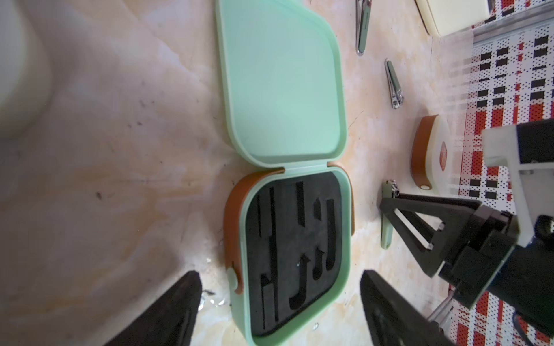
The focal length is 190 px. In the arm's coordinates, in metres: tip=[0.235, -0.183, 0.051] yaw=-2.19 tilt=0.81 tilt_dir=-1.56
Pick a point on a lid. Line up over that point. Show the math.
Lid: at (280, 53)
Where the gripper would land: (251, 261)
Offset right in the picture ≈ 0.025 m
Offset up in the picture ≈ 0.122 m
Picture right, in the arm's axes = (cos(yaw), sin(yaw)) = (cos(-2.19), sin(-2.19)) = (-0.580, -0.814)
Picture up, in the arm's axes = (-sin(yaw), cos(yaw)) = (0.814, -0.580)
Move = offset right × picture right + offset up × picture up = 0.025 × (-0.580, -0.814) + 0.122 × (0.814, -0.580) = (0.085, -0.091) m
Goal = tip + move = (0.235, -0.183) + (0.085, -0.091) = (0.320, -0.274) m
Length of the move = √(0.085² + (-0.091)²) = 0.125 m
Lined up before the move (within 0.02 m)? 0.125 ≥ 0.02, so no
